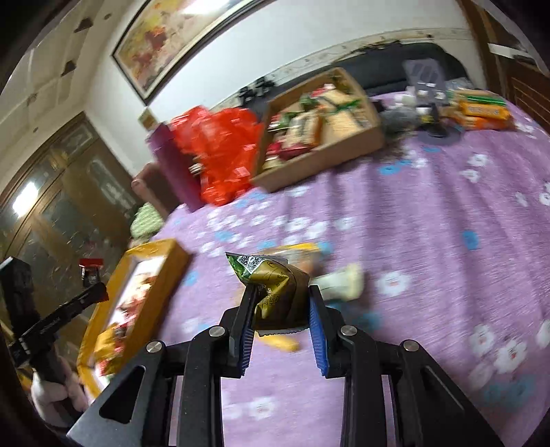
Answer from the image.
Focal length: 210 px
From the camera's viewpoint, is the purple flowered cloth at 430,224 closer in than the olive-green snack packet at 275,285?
No.
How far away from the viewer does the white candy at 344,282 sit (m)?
Roughly 0.151 meters.
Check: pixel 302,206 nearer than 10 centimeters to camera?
No.
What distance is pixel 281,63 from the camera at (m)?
Roughly 1.188 meters.
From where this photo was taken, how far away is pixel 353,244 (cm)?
Roughly 19.3 centimeters.
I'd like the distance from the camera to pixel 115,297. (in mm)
Roughly 363 millimeters.
